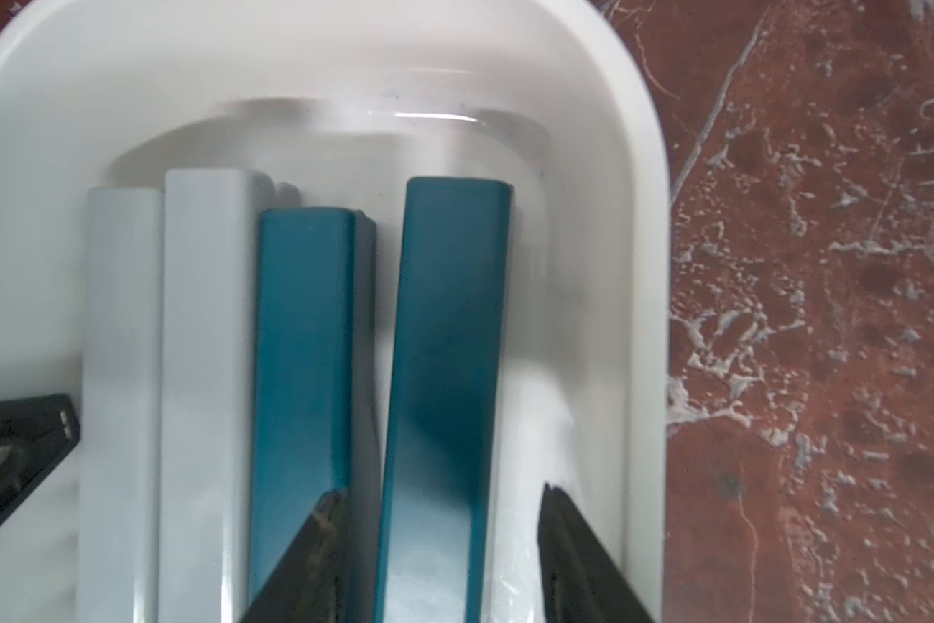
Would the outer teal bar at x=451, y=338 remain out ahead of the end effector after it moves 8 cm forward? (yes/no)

No.

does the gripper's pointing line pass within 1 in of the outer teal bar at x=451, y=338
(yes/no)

Yes.

